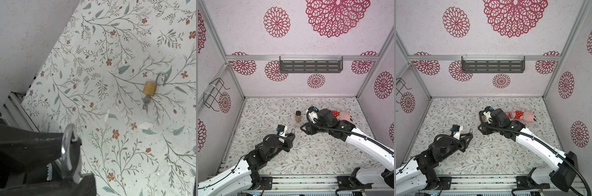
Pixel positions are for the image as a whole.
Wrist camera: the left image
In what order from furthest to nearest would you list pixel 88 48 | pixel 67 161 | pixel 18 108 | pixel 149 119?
pixel 18 108, pixel 88 48, pixel 149 119, pixel 67 161

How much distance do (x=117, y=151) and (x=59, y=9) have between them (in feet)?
1.614

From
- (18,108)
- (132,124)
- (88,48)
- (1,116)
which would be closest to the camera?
(132,124)

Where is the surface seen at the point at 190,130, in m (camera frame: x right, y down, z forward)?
(0.161, 0.054, 0.304)

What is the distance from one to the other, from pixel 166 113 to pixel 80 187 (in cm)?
28.4

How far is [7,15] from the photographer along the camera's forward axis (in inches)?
23.43

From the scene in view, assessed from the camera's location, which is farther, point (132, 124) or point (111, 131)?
point (111, 131)

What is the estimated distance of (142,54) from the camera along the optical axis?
403 mm

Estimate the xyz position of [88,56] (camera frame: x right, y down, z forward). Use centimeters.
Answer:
(-2.1, -10.4, 51.3)

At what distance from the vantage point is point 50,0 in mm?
630

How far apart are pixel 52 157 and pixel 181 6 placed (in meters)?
0.360

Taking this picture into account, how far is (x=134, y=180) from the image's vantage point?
0.356 metres

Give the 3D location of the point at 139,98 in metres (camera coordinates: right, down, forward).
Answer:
(0.088, 0.000, 0.385)

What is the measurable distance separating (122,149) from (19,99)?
1.430 ft

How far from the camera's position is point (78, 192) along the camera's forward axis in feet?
0.285

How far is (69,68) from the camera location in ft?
1.806

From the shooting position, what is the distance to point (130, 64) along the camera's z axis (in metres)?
0.418

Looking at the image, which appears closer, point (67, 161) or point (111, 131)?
point (67, 161)

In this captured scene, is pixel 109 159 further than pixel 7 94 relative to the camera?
No

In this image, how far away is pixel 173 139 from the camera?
1.052 feet

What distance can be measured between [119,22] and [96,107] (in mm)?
208

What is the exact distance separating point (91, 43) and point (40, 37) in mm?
234

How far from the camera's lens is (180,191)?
297 mm
